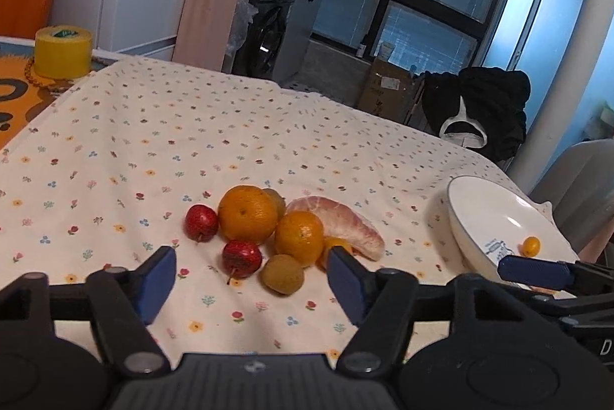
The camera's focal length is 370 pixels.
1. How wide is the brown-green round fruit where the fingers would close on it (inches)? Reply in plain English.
Around 1 inch, I'd say.
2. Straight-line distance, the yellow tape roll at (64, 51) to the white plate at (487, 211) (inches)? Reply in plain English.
Roughly 22 inches.
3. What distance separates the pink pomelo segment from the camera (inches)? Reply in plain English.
12 inches or so.
